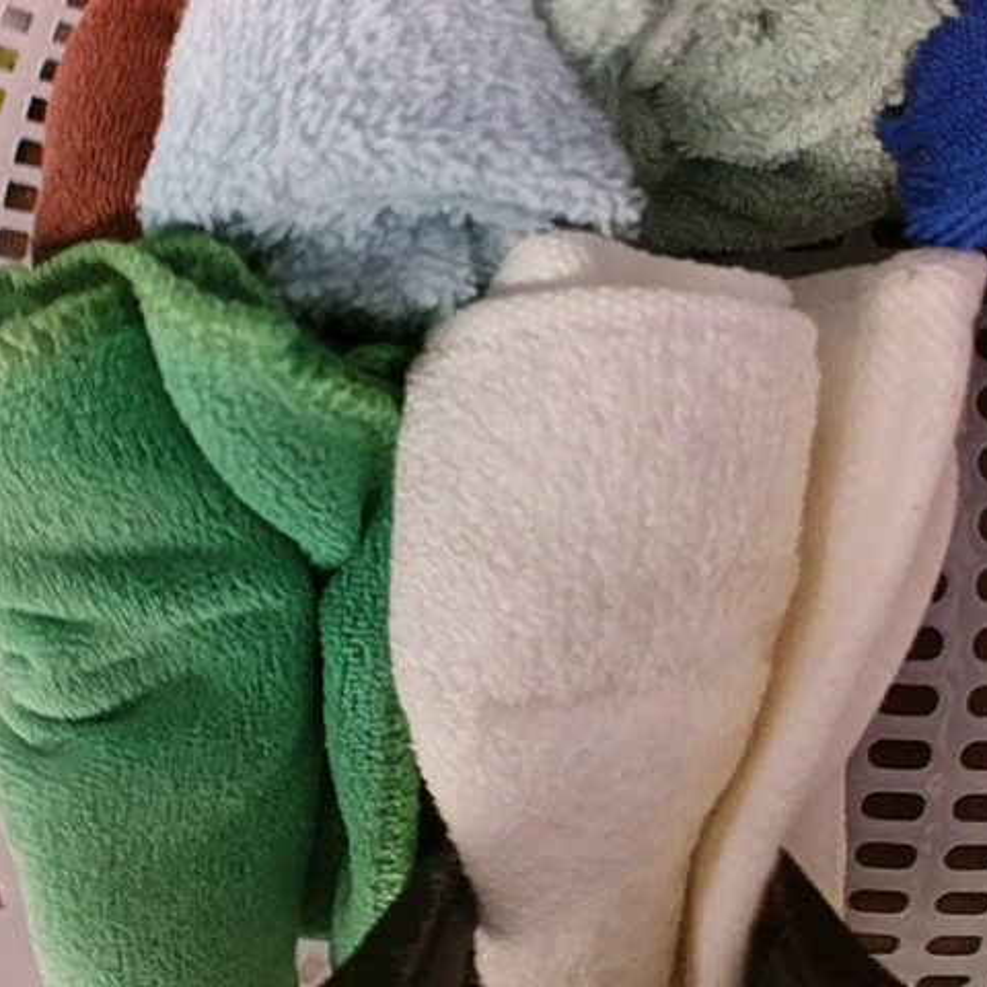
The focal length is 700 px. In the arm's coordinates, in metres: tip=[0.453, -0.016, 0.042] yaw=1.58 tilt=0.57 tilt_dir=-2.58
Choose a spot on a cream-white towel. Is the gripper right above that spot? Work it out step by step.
Cream-white towel: at (897, 317)
Spot straight below the gripper: (609, 862)
Error right in the picture ≈ 0.039 m
Error up in the picture ≈ 0.070 m
Picture right, in the arm's axes = (cos(yaw), sin(yaw)) = (cos(1.58), sin(1.58)) = (-0.009, 1.000)
Picture up, in the arm's axes = (-sin(yaw), cos(yaw)) = (-1.000, -0.009)
Move = error right × picture right + error up × picture up = 0.039 × (-0.009, 1.000) + 0.070 × (-1.000, -0.009) = (-0.070, 0.038) m
Target = tip + move = (0.453, -0.016) + (-0.070, 0.038) = (0.383, 0.022) m
Distance to move = √((-0.070)² + 0.038²) = 0.080 m
Lined up (within 0.02 m)? 0.080 ≥ 0.02, so no
